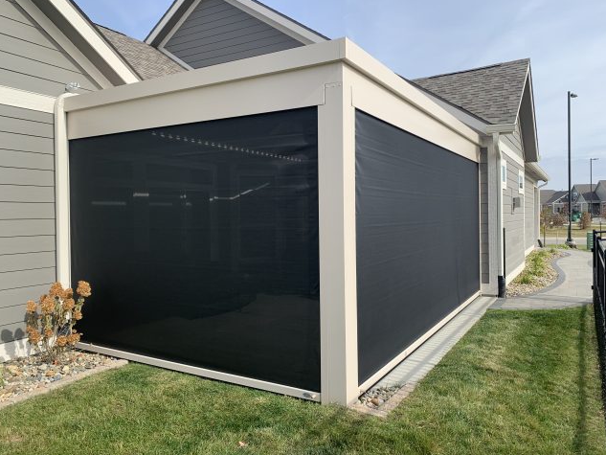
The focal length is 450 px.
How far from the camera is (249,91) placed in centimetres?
395

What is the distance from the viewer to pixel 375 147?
418 centimetres

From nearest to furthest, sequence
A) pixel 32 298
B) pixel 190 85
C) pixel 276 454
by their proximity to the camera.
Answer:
pixel 276 454
pixel 190 85
pixel 32 298

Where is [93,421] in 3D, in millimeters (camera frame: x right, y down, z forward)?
(-1605, 1487, 3428)

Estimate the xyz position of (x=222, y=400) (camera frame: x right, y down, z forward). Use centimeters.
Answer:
(-67, 144, 374)

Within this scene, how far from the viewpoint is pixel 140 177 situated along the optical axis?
15.6 ft

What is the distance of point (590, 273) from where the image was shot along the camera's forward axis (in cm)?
1127

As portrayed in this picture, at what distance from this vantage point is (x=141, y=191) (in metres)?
4.74

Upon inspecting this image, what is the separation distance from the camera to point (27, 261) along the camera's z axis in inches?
196

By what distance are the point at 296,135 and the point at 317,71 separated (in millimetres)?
537

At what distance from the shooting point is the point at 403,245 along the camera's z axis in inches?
190

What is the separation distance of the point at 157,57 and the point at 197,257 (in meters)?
7.62

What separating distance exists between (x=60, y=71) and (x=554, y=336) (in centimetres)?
696

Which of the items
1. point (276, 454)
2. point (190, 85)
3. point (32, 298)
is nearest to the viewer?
point (276, 454)

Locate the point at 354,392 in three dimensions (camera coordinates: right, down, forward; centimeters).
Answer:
(43, 136, 370)

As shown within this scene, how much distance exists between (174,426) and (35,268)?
2.89m

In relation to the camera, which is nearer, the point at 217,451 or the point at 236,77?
the point at 217,451

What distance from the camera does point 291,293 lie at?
3.81m

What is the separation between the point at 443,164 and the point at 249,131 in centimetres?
346

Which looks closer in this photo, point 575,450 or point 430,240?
point 575,450

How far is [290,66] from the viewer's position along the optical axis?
3.68 metres

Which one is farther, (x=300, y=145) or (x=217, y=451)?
(x=300, y=145)

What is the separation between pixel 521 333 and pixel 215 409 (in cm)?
420
